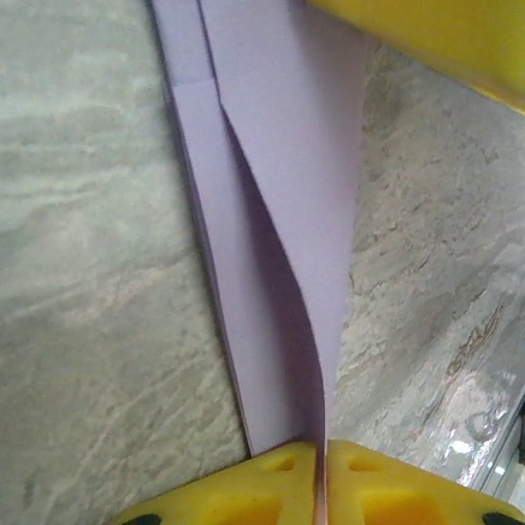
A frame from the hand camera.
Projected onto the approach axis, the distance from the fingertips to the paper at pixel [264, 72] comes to 0.007 m.
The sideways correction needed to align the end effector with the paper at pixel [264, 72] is 0.008 m left.
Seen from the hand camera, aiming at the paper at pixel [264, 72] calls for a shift up.
